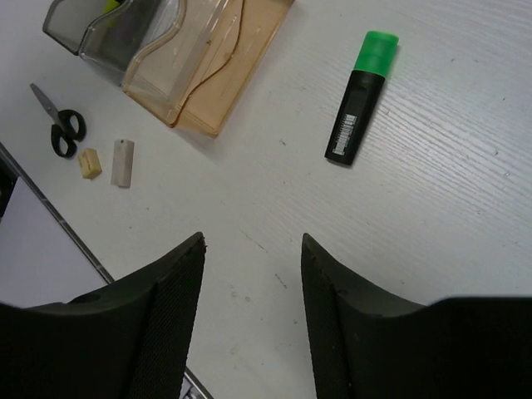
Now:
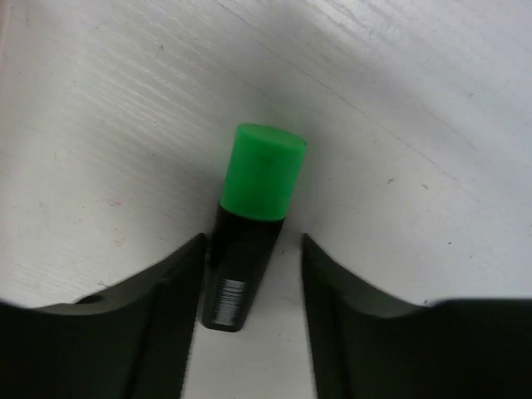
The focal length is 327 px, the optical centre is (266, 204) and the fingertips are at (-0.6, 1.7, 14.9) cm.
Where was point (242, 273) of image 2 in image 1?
[356, 108]
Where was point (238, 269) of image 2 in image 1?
[355, 106]
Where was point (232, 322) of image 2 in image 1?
[343, 151]
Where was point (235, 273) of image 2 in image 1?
[353, 108]
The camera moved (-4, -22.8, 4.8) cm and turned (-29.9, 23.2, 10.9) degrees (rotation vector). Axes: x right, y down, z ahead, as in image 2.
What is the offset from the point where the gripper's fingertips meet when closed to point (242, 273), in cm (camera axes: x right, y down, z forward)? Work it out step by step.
Same point in image 1: (356, 108)
Lens distortion: small
With the camera's turn undone = (356, 108) rotated by (29.9, -23.2, -10.9) degrees = (179, -142)
Disparity in y = -142 - 273 = -415 px
Pixels from centre = -142 - 204 = -346 px
Depth = (focal length × move down - pixels from centre × move ahead) / disparity = (327 × (-22.8) - (-346) × 4.8) / (-415) = (-7455.6 - (-1660.8)) / (-415) = -5794.8 / (-415) = 14.0 cm
Right of the camera = (x - centre x) × depth / focal length = (242 - 266) × 14.0 / 327 = -1.0 cm
Down from the camera = (y - centre y) × depth / focal length = (273 - 204) × 14.0 / 327 = 3.0 cm
Offset = (right, down, depth) - fingertips = (-1.0, 3.0, 14.0) - (-0.6, 1.7, 14.9) = (-0.4, 1.3, -0.9) cm
Between the fingers? yes
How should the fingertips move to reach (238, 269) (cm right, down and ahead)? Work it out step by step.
Same point in image 1: (355, 106)
Lens distortion: small
With the camera's turn undone = (355, 106) rotated by (29.9, -23.2, -10.9) degrees = (177, -146)
Disparity in y = -146 - 269 = -415 px
Pixels from centre = -146 - 204 = -350 px
Depth = (focal length × move down - pixels from centre × move ahead) / disparity = (327 × (-22.8) - (-350) × 4.8) / (-415) = (-7455.6 - (-1680)) / (-415) = -5775.6 / (-415) = 13.9 cm
Right of the camera = (x - centre x) × depth / focal length = (238 - 266) × 13.9 / 327 = -1.2 cm
Down from the camera = (y - centre y) × depth / focal length = (269 - 204) × 13.9 / 327 = 2.8 cm
Offset = (right, down, depth) - fingertips = (-1.2, 2.8, 13.9) - (-0.6, 1.7, 14.9) = (-0.6, 1.1, -1.0) cm
Between the fingers? yes
